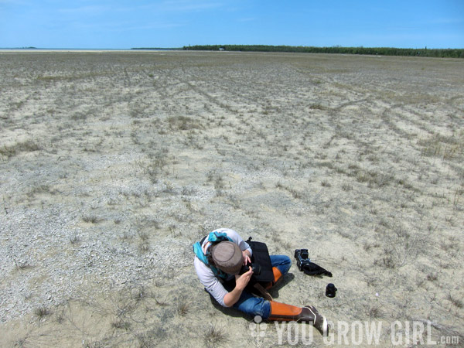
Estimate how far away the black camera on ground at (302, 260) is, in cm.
407.8
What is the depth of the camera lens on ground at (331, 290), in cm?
358.4
